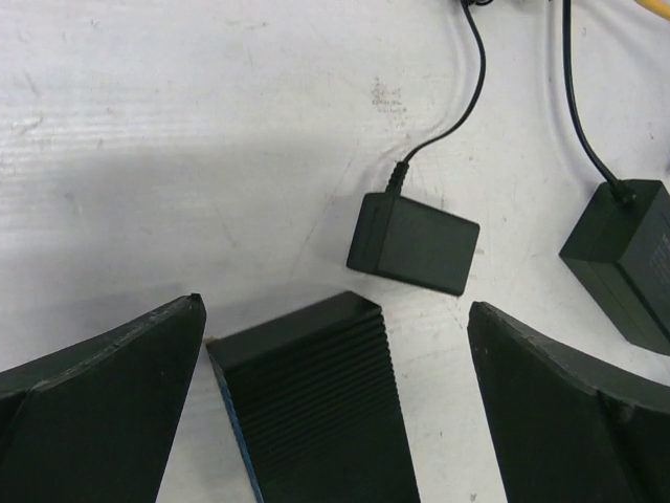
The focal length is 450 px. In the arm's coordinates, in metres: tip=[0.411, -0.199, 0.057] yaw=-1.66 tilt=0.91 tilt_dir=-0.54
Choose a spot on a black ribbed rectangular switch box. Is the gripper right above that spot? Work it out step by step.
Black ribbed rectangular switch box: at (304, 371)
Where the gripper would land: (284, 288)
Offset right in the picture ≈ -0.003 m
Offset up in the picture ≈ -0.027 m
Picture right, in the arm's axes = (cos(yaw), sin(yaw)) = (cos(-1.66), sin(-1.66)) = (-0.089, -0.996)
Picture up, in the arm's axes = (-sin(yaw), cos(yaw)) = (0.996, -0.089)
Move = offset right × picture right + offset up × picture up = -0.003 × (-0.089, -0.996) + (-0.027) × (0.996, -0.089) = (-0.027, 0.005) m
Goal = tip + move = (0.411, -0.199) + (-0.027, 0.005) = (0.384, -0.194) m
Distance to move = √((-0.027)² + 0.005²) = 0.027 m
Lined up (within 0.02 m)? 0.027 ≥ 0.02, so no
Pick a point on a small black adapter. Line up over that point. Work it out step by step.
Small black adapter: at (630, 254)
Where the gripper would land: (284, 288)
Offset right in the picture ≈ 0.179 m
Offset up in the picture ≈ 0.011 m
Picture right, in the arm's axes = (cos(yaw), sin(yaw)) = (cos(-1.66), sin(-1.66)) = (-0.089, -0.996)
Picture up, in the arm's axes = (-sin(yaw), cos(yaw)) = (0.996, -0.089)
Move = offset right × picture right + offset up × picture up = 0.179 × (-0.089, -0.996) + 0.011 × (0.996, -0.089) = (-0.005, -0.179) m
Goal = tip + move = (0.411, -0.199) + (-0.005, -0.179) = (0.406, -0.378) m
Distance to move = √((-0.005)² + (-0.179)²) = 0.179 m
Lined up before the move (within 0.02 m)? 0.179 ≥ 0.02, so no
